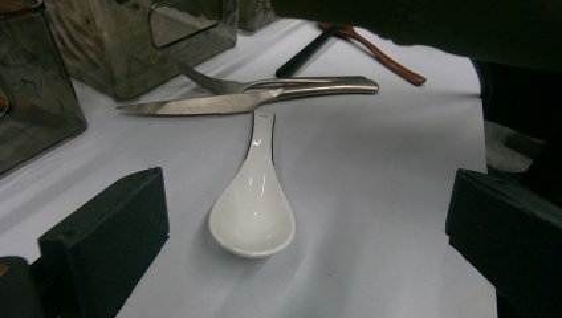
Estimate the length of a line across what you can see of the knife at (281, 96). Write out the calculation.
True span ≈ 21.7 cm
Edges: (139, 113), (379, 86)
Span in pixels = √((379 - 139)² + (113 - 86)²) = 242 px
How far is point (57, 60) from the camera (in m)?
0.157
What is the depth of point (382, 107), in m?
0.268
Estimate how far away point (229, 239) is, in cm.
13.2
